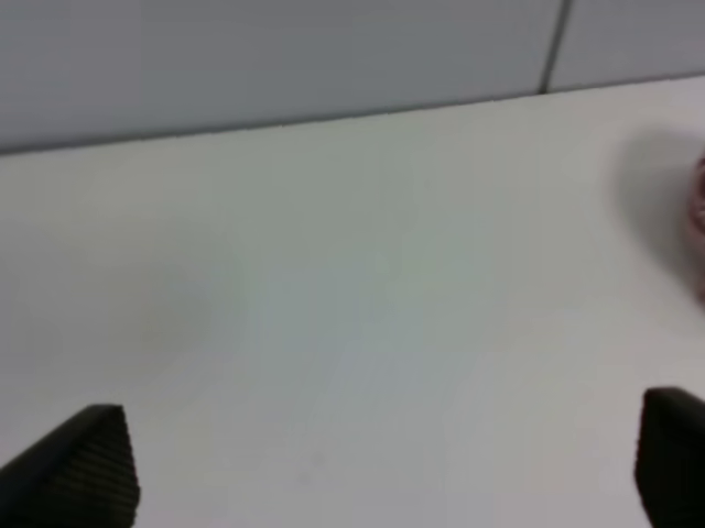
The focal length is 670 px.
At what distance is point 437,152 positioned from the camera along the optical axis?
17.65 inches

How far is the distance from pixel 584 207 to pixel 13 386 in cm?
35.8

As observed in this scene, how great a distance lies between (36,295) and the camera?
1.340 feet

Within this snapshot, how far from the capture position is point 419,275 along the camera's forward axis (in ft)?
1.340

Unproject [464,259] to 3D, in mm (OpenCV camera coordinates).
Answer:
(65, -6, 413)

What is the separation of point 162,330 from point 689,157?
0.352m

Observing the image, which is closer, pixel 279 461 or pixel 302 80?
pixel 279 461

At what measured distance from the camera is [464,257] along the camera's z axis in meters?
0.413

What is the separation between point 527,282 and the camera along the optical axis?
404mm

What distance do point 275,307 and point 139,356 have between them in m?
0.083

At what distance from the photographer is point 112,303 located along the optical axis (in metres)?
0.405

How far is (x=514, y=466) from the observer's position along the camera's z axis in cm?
35.3

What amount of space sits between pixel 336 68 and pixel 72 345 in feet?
0.818

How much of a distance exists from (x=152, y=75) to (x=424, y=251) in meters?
0.214

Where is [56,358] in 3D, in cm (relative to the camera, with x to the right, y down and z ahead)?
(-17.5, 5.2, 39.0)

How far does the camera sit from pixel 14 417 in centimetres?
37.6

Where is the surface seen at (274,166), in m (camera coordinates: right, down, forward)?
(-0.056, -0.068, 0.447)

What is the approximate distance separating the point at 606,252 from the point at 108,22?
0.331 meters

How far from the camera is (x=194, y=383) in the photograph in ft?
1.249
